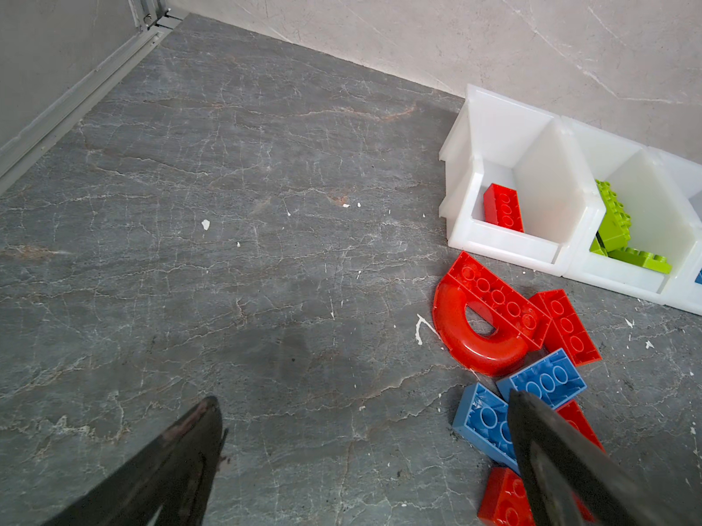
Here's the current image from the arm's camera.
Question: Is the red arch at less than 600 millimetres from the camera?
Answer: yes

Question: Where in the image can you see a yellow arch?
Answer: not found

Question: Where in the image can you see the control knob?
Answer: no control knob in view

